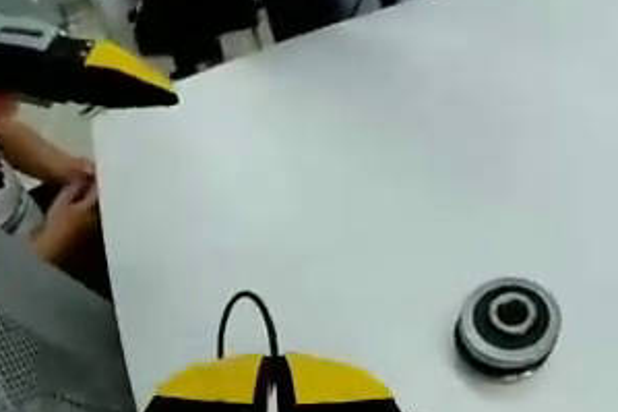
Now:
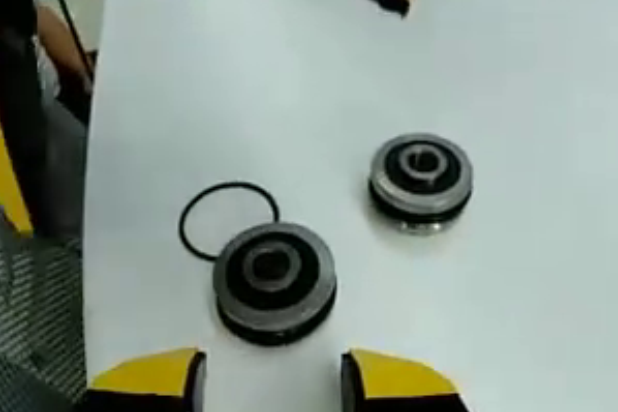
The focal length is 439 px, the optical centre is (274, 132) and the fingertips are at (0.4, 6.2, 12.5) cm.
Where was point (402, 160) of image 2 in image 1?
[490, 313]
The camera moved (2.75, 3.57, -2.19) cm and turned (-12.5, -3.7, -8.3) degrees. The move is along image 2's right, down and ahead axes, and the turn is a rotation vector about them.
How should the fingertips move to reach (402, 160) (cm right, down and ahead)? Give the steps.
Same point in image 1: (490, 313)
Lens distortion: too large to triangulate
Depth ~ 16.7 cm
Right of the camera = (x - centre x) * depth / focal length = (402 - 274) * 16.7 / 439 = 4.9 cm
Down from the camera = (y - centre y) * depth / focal length = (160 - 132) * 16.7 / 439 = 1.1 cm
From the fingertips = (right, down, depth) - fingertips = (4.9, 1.1, 16.7) - (0.4, 6.2, 12.5) = (4.5, -5.1, 4.2) cm
Would the fingertips close on that exact spot? no
